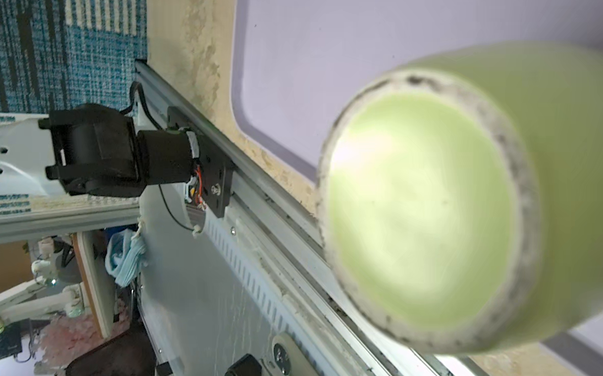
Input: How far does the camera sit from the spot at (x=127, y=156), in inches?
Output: 14.6 inches
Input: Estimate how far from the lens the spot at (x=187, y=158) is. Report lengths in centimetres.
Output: 42.6 centimetres
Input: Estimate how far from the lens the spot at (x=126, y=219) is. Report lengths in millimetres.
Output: 732 millimetres
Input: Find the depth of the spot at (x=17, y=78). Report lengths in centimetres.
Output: 59.3 centimetres
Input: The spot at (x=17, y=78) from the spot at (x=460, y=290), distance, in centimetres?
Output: 74.2 centimetres
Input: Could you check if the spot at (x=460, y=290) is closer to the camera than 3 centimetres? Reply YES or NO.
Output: NO
